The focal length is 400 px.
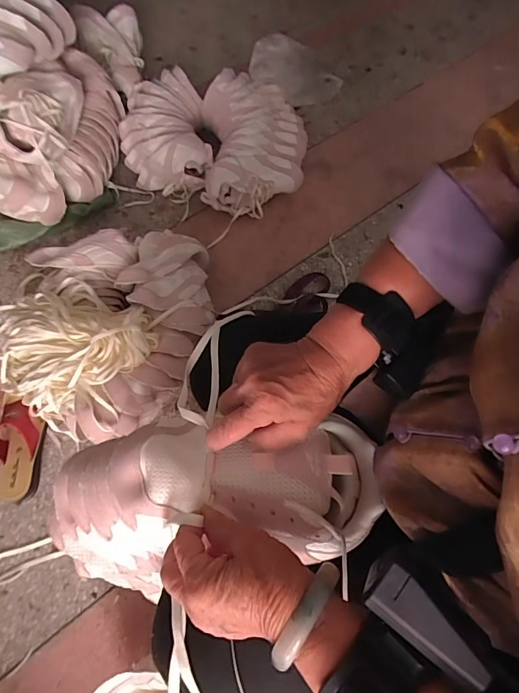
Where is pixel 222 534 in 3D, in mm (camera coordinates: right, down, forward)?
(-26, 135, 288)

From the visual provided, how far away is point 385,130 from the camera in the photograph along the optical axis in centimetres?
126.7

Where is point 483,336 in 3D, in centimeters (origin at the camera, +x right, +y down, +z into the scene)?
(14.1, -0.6, 25.2)

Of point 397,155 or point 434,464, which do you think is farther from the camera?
point 397,155

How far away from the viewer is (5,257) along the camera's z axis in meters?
1.05

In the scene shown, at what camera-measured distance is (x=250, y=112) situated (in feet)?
3.68

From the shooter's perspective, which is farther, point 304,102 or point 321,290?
point 304,102

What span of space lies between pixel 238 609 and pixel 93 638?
1.936 feet

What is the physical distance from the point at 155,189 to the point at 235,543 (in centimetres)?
107.7

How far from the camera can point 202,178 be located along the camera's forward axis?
1070 millimetres

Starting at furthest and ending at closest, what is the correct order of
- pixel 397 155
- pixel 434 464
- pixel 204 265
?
1. pixel 397 155
2. pixel 204 265
3. pixel 434 464

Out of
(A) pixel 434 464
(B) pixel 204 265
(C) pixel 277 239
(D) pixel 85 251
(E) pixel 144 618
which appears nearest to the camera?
(A) pixel 434 464

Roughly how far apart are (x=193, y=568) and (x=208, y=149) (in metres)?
1.02

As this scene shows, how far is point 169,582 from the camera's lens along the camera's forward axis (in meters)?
0.28

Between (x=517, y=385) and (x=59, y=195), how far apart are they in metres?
1.08

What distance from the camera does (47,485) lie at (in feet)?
2.58

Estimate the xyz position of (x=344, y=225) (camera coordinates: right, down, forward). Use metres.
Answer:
(0.231, -0.329, 1.095)

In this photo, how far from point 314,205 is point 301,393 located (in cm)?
89.7

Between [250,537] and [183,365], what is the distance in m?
0.48

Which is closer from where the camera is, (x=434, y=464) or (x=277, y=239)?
(x=434, y=464)

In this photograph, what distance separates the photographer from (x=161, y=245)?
872mm

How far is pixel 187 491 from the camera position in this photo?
1.107 ft

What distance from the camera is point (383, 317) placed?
30.6cm
